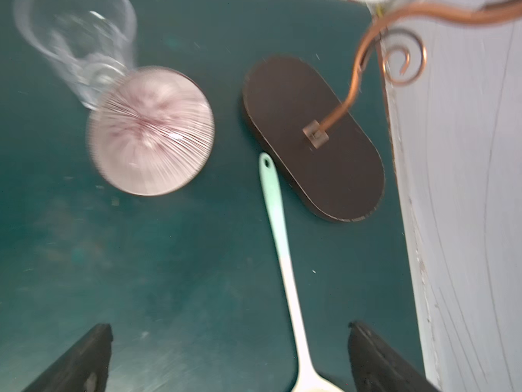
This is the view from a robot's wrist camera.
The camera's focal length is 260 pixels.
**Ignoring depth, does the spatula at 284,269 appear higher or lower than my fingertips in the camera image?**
Higher

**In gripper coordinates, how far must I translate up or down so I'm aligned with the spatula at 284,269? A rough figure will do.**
Down by 11 cm

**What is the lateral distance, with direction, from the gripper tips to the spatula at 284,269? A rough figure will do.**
Right by 6 cm

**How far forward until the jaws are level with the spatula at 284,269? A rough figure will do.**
15 cm

